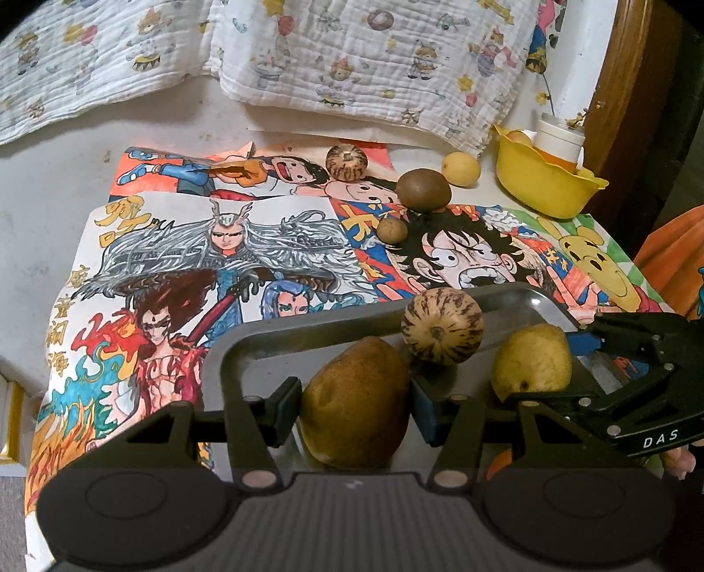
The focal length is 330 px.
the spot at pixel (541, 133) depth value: 41 cm
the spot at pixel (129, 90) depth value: 25 cm
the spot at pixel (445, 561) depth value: 4 cm
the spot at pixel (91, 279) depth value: 19 cm
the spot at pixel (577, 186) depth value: 38 cm
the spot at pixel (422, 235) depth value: 34 cm
